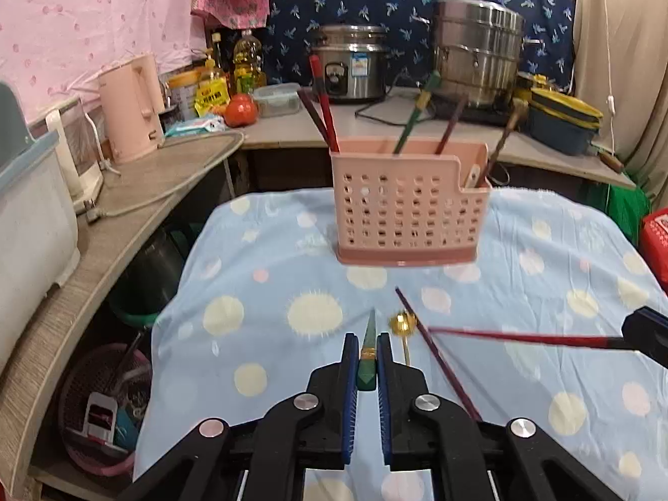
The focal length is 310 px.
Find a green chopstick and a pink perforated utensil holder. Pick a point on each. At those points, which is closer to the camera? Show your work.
Green chopstick: pixel (435, 81), depth ≈ 24.5 cm
Pink perforated utensil holder: pixel (404, 210), depth ≈ 34.1 cm
Comparison: 24.5 < 34.1
Answer: green chopstick
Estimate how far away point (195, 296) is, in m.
0.33
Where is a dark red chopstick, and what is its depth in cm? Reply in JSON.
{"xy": [448, 371], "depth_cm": 27.6}
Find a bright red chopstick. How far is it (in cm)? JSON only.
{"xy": [314, 58], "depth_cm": 23.5}
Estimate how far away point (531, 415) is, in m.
0.24
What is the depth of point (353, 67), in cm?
77.0
